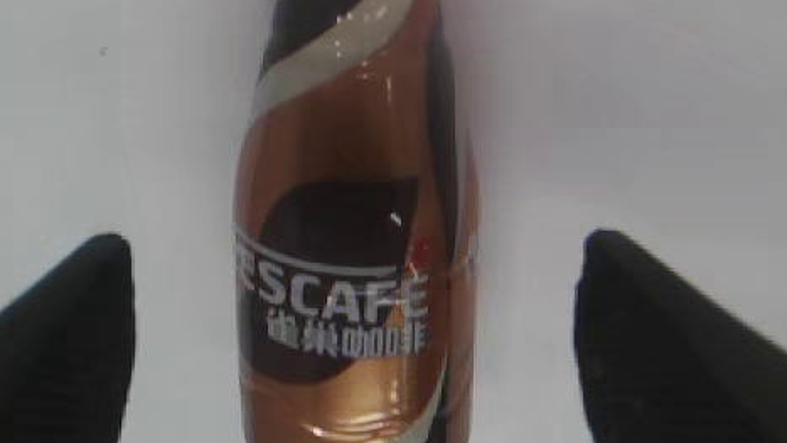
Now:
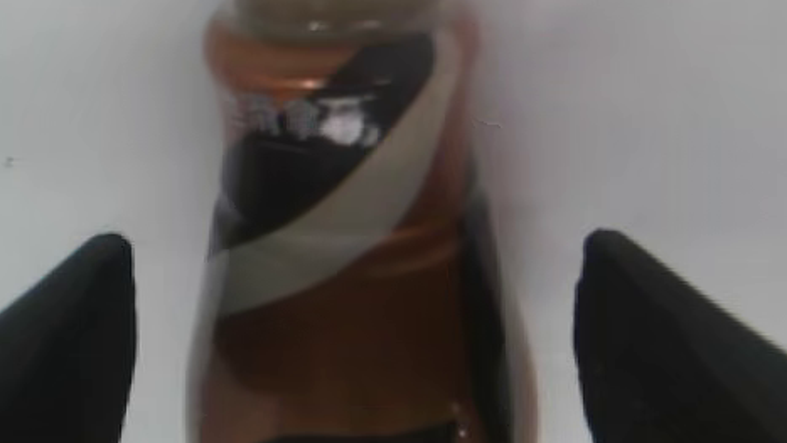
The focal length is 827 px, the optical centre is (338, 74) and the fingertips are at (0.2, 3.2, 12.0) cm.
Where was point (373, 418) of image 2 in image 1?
[363, 169]
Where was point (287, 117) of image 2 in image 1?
out of view
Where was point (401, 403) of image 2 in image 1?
[383, 160]
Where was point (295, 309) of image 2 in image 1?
[317, 96]
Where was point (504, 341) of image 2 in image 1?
[454, 140]
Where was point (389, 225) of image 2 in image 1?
[382, 39]
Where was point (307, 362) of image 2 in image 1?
[322, 132]
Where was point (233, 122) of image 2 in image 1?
out of view
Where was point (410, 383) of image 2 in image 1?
[389, 147]
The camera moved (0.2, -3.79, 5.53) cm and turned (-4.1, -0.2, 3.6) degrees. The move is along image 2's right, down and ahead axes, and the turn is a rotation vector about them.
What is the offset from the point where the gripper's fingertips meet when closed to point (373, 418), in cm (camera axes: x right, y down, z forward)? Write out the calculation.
Same point in image 1: (363, 169)
Lens distortion: small
With the camera's turn undone = (363, 169) rotated by (4.1, 0.2, -3.6) degrees = (370, 108)
Shift in y = 108 - 418 = -310 px
Pixels from centre = 108 - 74 = 34 px
Depth = (focal length * move down - pixels from centre * move ahead) / shift = (827 * (-3.79) - 34 * 5.53) / (-310) = (-3134.33 - 188.02) / (-310) = -3322.35 / (-310) = 10.7 cm
Right of the camera = (x - centre x) * depth / focal length = (373 - 338) * 10.7 / 827 = 0.5 cm
Down from the camera = (y - centre y) * depth / focal length = (418 - 74) * 10.7 / 827 = 4.5 cm
From the fingertips = (right, down, depth) - fingertips = (0.5, 4.5, 10.7) - (0.2, 3.2, 12.0) = (0.3, 1.3, -1.3) cm
Would closing now pinch that exact spot? yes
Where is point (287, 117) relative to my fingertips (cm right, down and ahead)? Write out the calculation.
Same point in image 1: out of view, so can't triangulate
Depth by eye ~ 10.3 cm
Right of the camera = (x - centre x) * depth / focal length = (287 - 338) * 10.3 / 827 = -0.6 cm
Down from the camera = (y - centre y) * depth / focal length = (117 - 74) * 10.3 / 827 = 0.5 cm
From the fingertips = (right, down, depth) - fingertips = (-0.6, 0.5, 10.3) - (0.2, 3.2, 12.0) = (-0.8, -2.7, -1.7) cm
Would closing now pinch that exact spot? no
